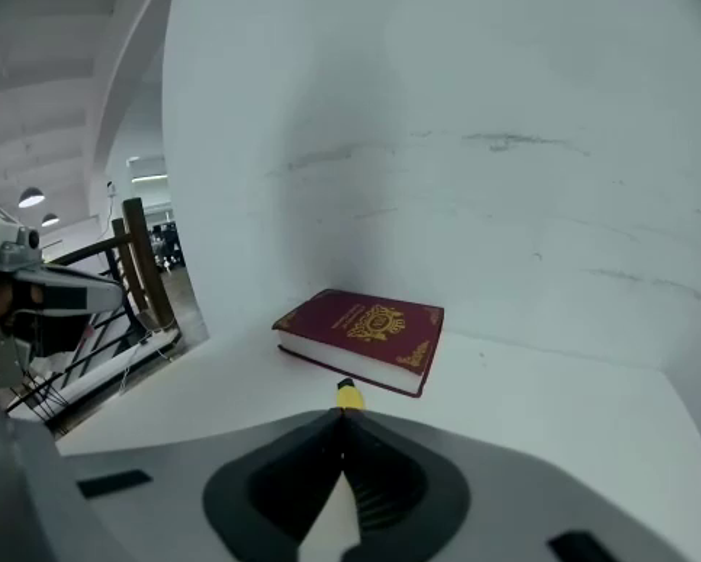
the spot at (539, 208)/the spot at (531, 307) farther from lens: spot at (531, 307)
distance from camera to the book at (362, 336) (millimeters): 273
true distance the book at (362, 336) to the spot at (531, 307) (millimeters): 252
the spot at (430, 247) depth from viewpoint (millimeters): 321
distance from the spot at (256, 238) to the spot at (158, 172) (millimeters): 4954
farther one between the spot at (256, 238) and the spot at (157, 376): spot at (256, 238)
